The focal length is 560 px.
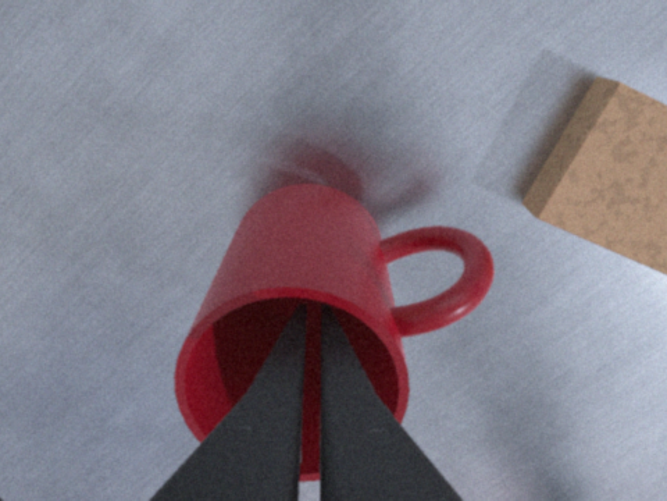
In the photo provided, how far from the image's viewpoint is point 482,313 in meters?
0.27

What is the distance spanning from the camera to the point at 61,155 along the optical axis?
0.24m

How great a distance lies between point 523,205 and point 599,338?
0.272 feet

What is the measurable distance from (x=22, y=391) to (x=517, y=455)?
261 millimetres

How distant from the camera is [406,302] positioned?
0.27 m

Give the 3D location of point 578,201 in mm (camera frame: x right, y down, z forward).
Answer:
(98, -20, 225)

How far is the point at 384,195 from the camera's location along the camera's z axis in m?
0.25

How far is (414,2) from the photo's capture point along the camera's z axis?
0.22m

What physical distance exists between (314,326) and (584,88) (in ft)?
0.50

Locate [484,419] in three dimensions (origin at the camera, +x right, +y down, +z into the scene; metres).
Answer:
(0.078, 0.087, 0.292)

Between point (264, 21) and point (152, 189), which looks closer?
point (264, 21)

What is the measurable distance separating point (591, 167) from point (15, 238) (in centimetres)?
24.9

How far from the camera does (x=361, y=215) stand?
0.23 meters

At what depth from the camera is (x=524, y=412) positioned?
290 mm

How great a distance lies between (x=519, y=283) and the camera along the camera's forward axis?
262 mm

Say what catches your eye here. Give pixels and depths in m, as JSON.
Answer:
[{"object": "box", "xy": [660, 191], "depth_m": 0.224}, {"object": "mug", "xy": [324, 266], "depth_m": 0.167}]
